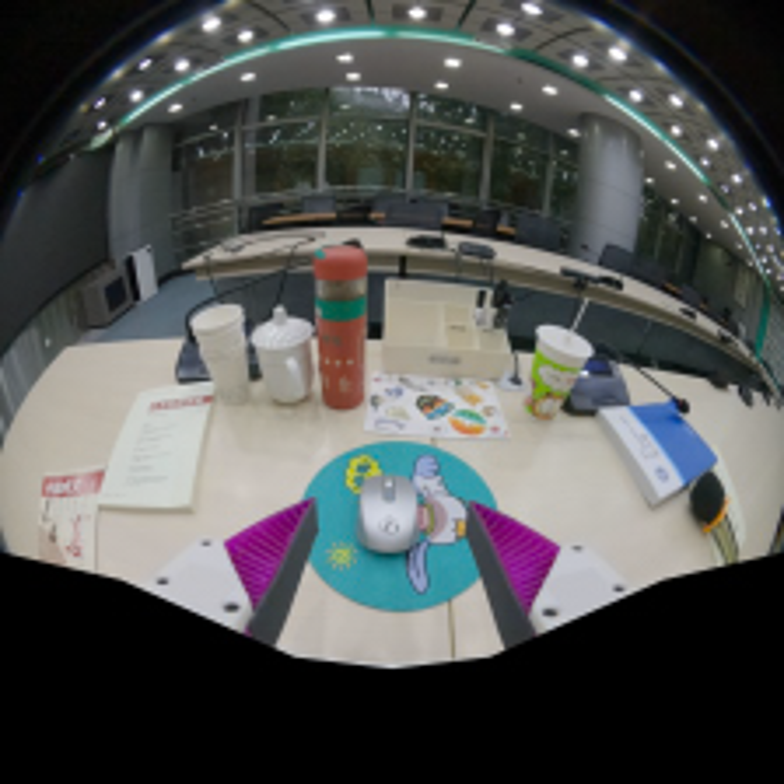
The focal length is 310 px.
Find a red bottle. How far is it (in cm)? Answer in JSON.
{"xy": [341, 271], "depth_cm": 33.2}
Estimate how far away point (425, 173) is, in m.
3.993
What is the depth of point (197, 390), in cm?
44.5
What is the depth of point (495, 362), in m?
0.510
